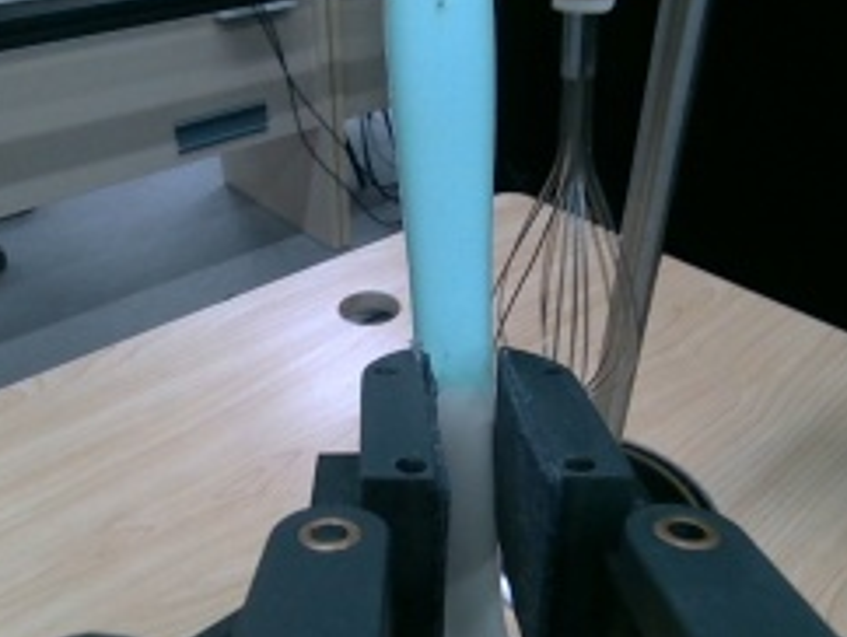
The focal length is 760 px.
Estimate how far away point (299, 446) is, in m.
0.480
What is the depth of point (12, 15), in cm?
97.5
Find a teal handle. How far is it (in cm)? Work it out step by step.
Position in the image: (456, 264)
Endpoints: (399, 171), (490, 167)
Size in pixels = √((490 - 399)² + (171 - 167)²) = 91 px
Physical size ≈ 1.1 cm
Distance from the camera = focal length · physical size / size in pixels = 760 · 1.1 / 91 = 9.2 cm
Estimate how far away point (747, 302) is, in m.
0.598
